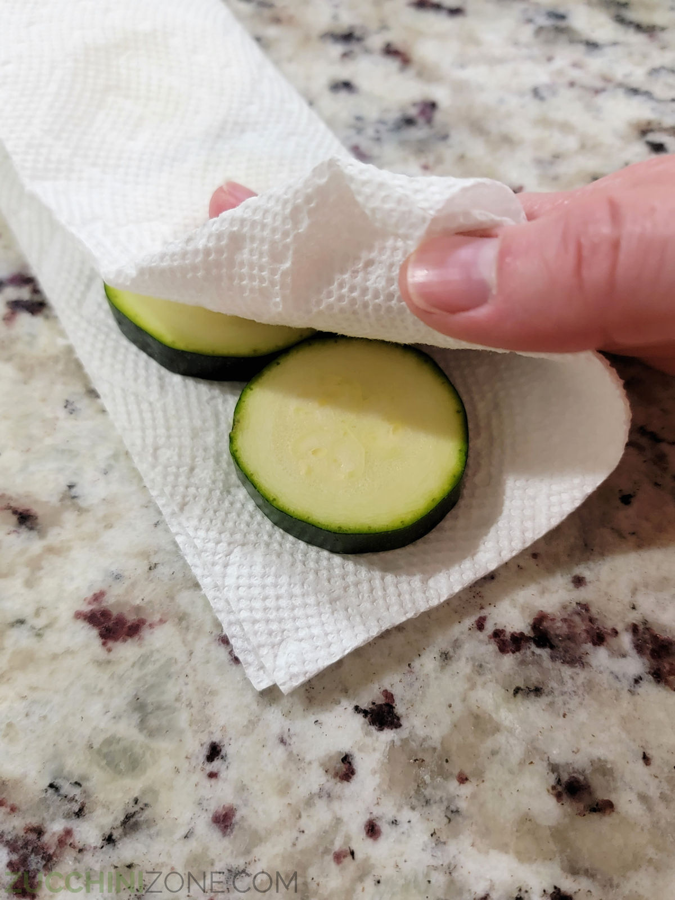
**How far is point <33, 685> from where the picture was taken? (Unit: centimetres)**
approximately 16.8 centimetres

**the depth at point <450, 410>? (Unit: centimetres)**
approximately 18.2 centimetres

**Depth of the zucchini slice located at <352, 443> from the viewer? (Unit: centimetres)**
approximately 17.9 centimetres

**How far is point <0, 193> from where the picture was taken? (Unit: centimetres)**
approximately 23.4 centimetres

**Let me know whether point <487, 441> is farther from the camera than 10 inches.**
no

